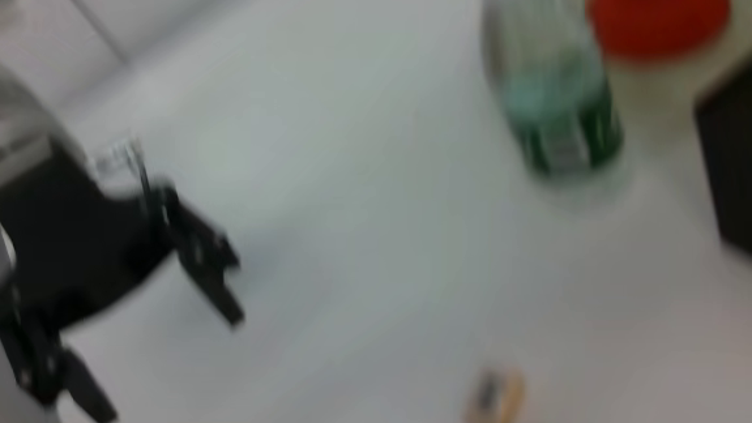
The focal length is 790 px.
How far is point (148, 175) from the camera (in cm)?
72.4
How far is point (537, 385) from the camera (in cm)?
41.8
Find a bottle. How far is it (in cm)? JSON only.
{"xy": [550, 88], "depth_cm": 41.0}
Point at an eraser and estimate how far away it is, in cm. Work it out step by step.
Position in the image: (494, 404)
Edge pixels: (472, 392), (520, 410)
Size in pixels = sqrt((520 - 472)^2 + (410 - 392)^2) = 51 px
Actual size: about 2.8 cm
Distance = focal length * actual size / size in pixels = 790 * 2.8 / 51 = 43.4 cm
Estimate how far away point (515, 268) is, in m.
0.476
